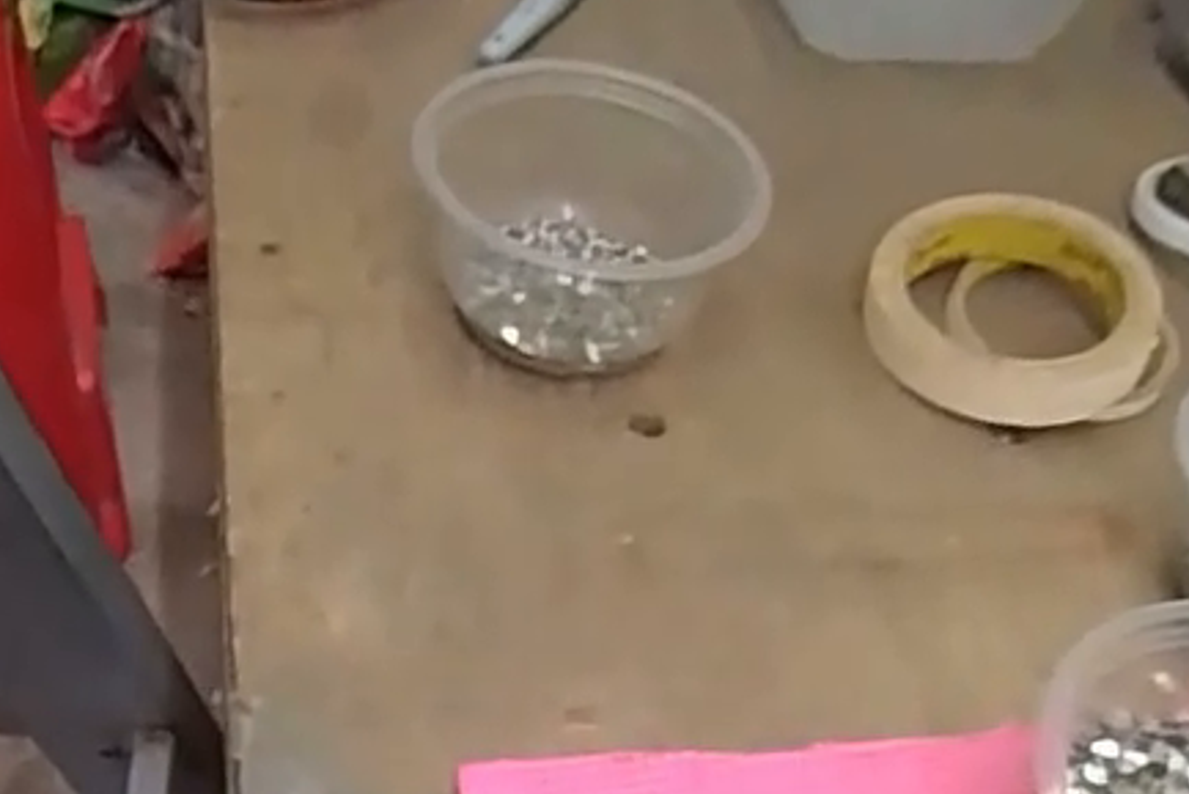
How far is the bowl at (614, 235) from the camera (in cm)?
55.4
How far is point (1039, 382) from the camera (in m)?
0.558
